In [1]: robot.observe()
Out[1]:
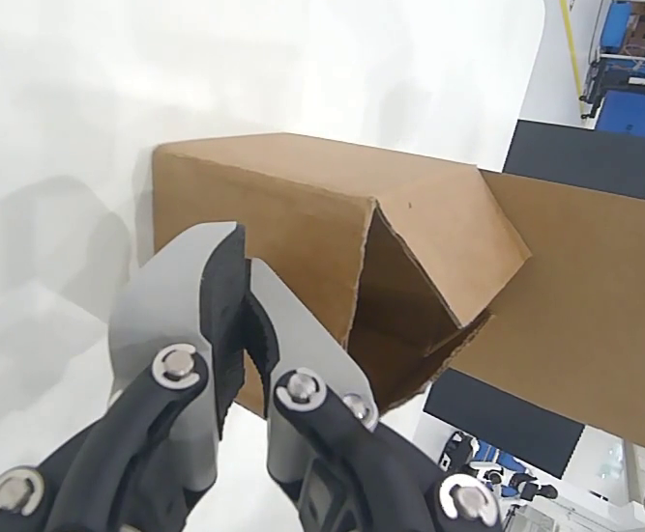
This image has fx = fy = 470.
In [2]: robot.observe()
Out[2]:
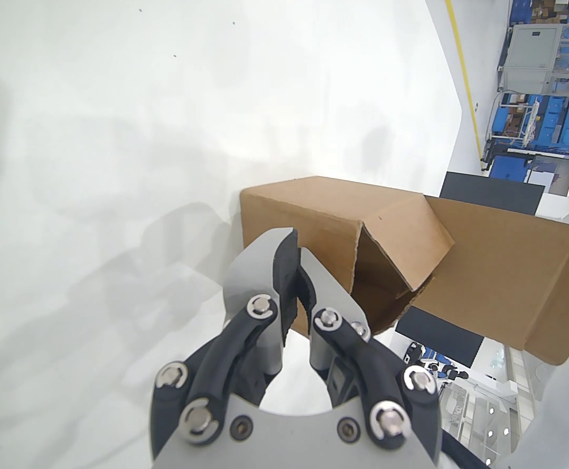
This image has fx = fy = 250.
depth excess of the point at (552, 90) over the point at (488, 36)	42.1 in
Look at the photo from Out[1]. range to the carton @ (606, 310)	6.5 in
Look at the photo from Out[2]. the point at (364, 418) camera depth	2.2 in
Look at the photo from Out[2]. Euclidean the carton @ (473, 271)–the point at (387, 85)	7.7 in
